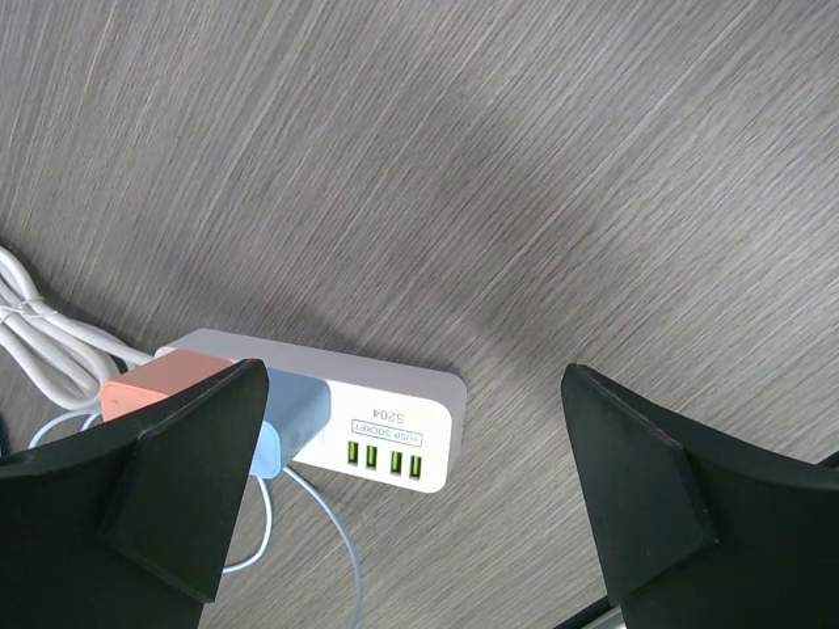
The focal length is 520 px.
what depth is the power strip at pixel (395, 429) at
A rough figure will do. 23 centimetres.
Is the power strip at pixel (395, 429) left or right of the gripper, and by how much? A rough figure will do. My estimate is 1 centimetre left.
